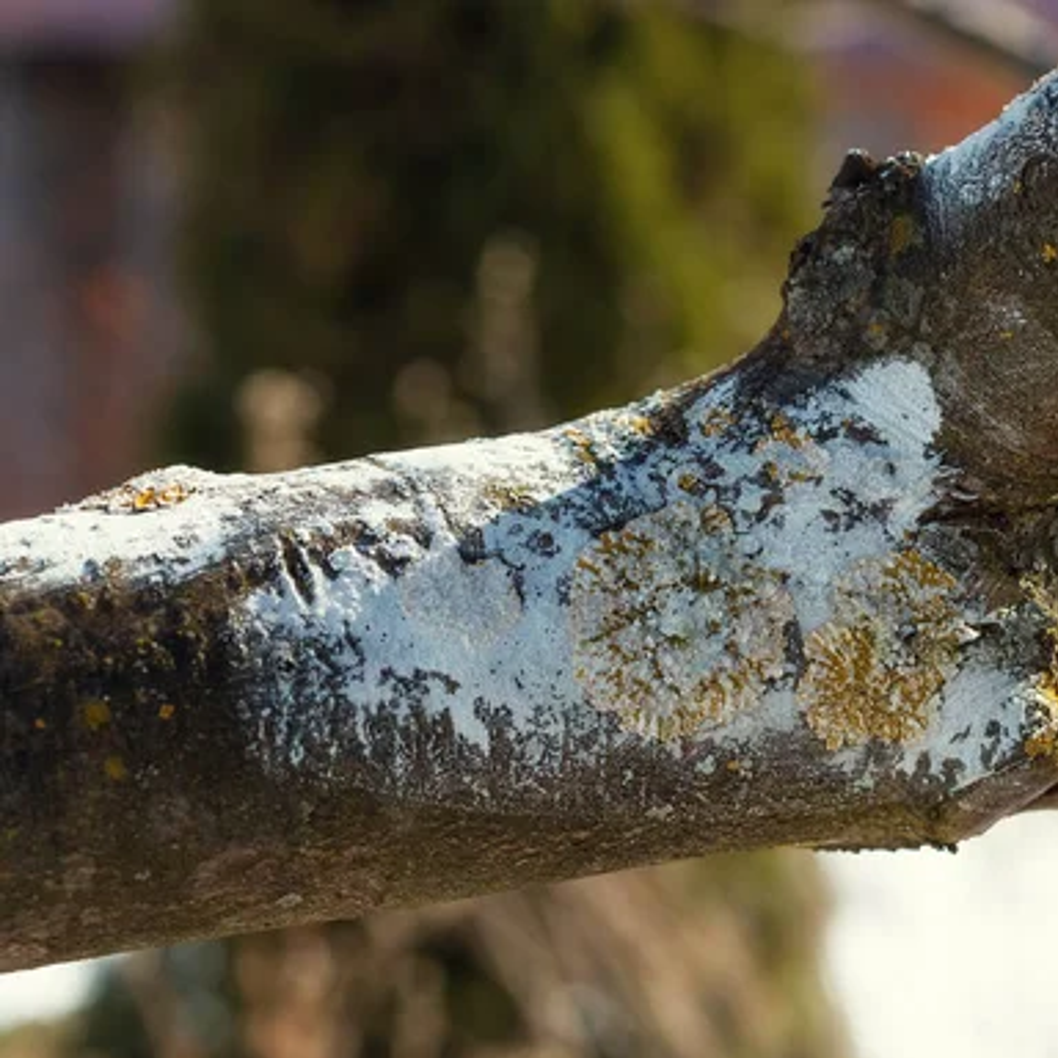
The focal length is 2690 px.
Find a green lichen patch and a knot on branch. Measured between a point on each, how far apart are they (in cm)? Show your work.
Green lichen patch: pixel (676, 624), depth ≈ 31.8 cm
Knot on branch: pixel (858, 263), depth ≈ 33.2 cm
Difference in the image plane ≈ 4.9 cm
Depth difference = 33.2 - 31.8 = 1.4 cm
Straight-line distance = √(difference in the image plane² + depth difference²) = √(4.9² + 1.4²) = 5.1 cm
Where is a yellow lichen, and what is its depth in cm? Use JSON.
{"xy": [883, 651], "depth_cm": 32.4}
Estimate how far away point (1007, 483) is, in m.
0.334
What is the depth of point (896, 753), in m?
0.327
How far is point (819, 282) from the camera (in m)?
0.334
